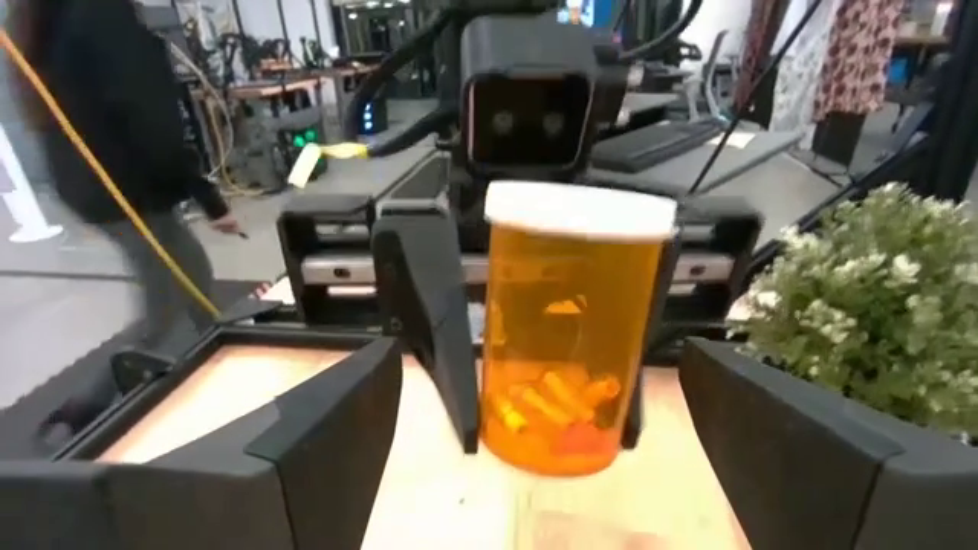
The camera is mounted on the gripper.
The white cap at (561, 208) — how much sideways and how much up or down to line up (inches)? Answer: Aiming the tool tip at the white cap at (561, 208) without moving forward requires 0.2 inches to the right and 1.3 inches up.
